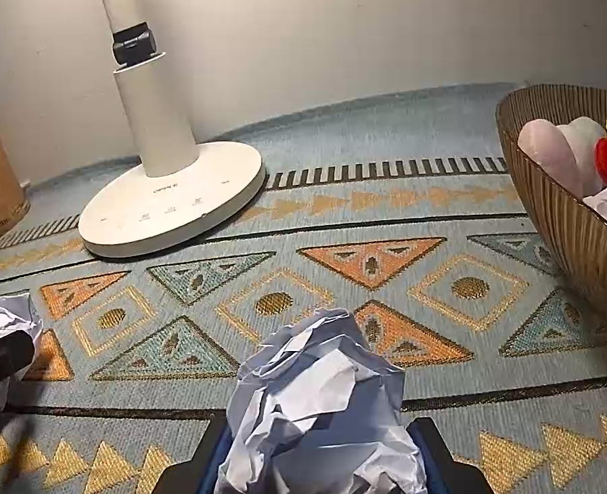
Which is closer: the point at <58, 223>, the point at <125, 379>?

Closer: the point at <125, 379>

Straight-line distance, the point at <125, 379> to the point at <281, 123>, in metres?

I'd say 0.285 m.

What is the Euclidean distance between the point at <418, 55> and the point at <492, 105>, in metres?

Roughly 0.082 m.

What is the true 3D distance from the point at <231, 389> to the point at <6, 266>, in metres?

Looks like 0.294 m.

